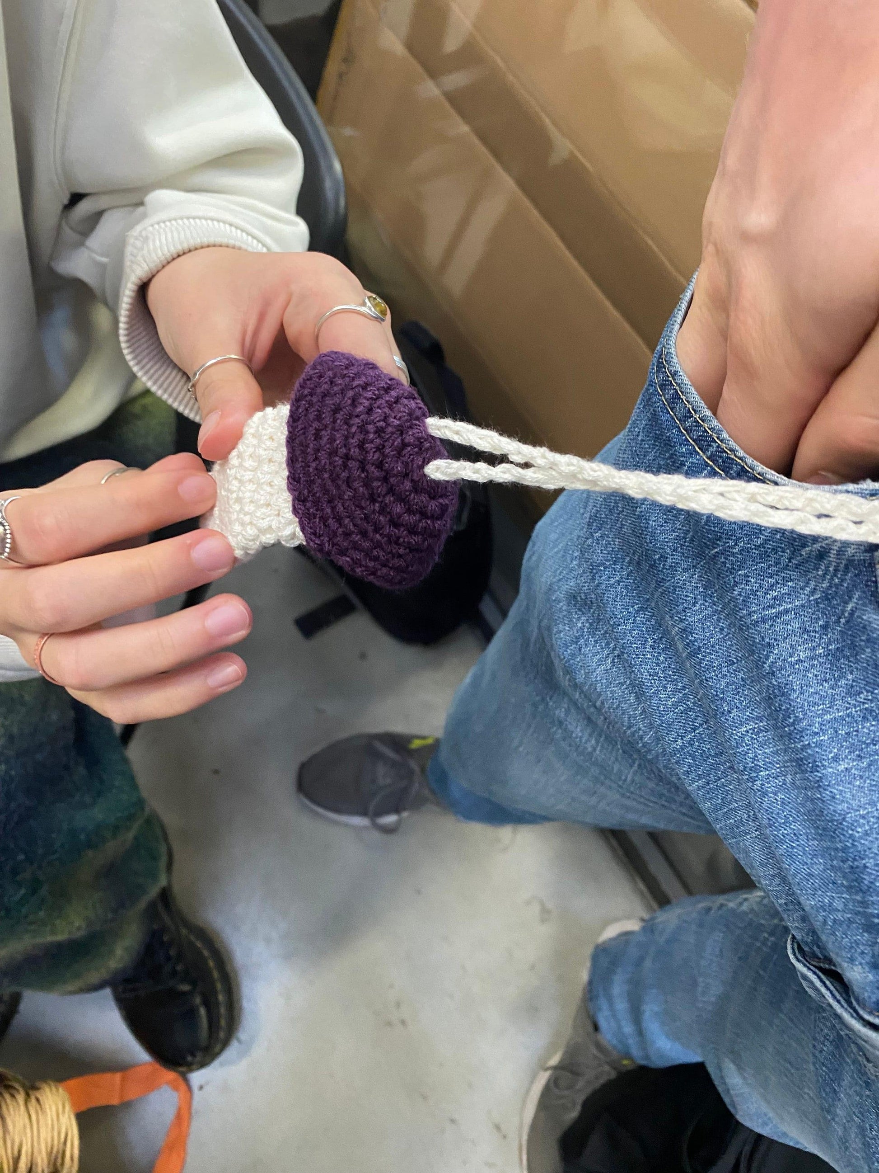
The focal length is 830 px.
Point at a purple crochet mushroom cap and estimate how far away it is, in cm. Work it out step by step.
Location: (365, 473)
Opposite edges: (327, 351), (402, 588)
Apparent size = sqrt((402 - 327)^2 + (588 - 351)^2) = 249 px
Real size: about 6.4 cm
Depth = focal length * real size / apparent size = 830 * 6.4 / 249 = 21.3 cm
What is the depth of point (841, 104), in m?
0.171
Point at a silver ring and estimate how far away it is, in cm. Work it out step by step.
Location: (363, 308)
Opposite edges: (314, 327), (385, 304)
Apparent size = sqrt((385 - 314)^2 + (327 - 304)^2) = 75 px
Real size: about 2.5 cm
Depth = focal length * real size / apparent size = 830 * 2.5 / 75 = 27.7 cm
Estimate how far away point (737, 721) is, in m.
0.226
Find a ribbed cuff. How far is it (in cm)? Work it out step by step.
Location: (134, 299)
Opposite edges: (148, 386), (183, 219)
Apparent size = sqrt((183 - 148)^2 + (386 - 219)^2) = 171 px
Real size: about 6.0 cm
Depth = focal length * real size / apparent size = 830 * 6.0 / 171 = 29.1 cm
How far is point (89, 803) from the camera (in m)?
0.310
